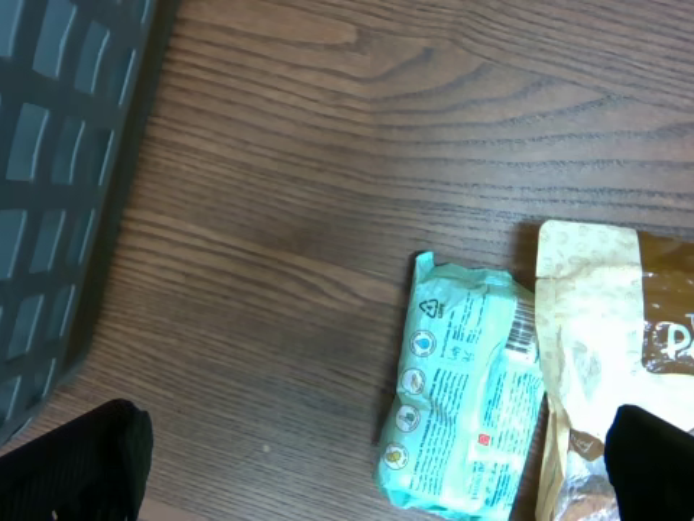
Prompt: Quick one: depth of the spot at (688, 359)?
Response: 0.183 m, roughly.

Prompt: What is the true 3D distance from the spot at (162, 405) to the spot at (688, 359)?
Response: Approximately 0.263 m.

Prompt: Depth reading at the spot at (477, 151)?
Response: Maybe 0.238 m.

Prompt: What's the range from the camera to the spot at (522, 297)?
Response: I'd estimate 0.227 m.

